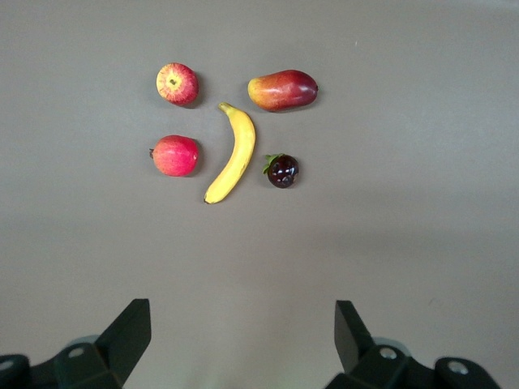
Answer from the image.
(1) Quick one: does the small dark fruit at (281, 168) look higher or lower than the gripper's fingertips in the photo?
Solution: The small dark fruit at (281, 168) is higher in the photo.
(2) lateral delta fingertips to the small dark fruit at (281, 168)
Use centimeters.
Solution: Around 4 cm to the right.
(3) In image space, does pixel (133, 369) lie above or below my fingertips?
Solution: In the photo, pixel (133, 369) is below the fingertips.
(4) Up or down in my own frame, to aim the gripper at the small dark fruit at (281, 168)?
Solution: You'd move up.
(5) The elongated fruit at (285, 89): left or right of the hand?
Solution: Hmm, right.
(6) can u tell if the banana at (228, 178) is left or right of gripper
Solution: Looks like left.
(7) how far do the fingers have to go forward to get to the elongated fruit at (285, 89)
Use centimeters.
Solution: It's 39 cm.
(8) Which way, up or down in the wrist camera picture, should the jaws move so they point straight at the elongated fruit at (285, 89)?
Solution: Up, in the camera frame.
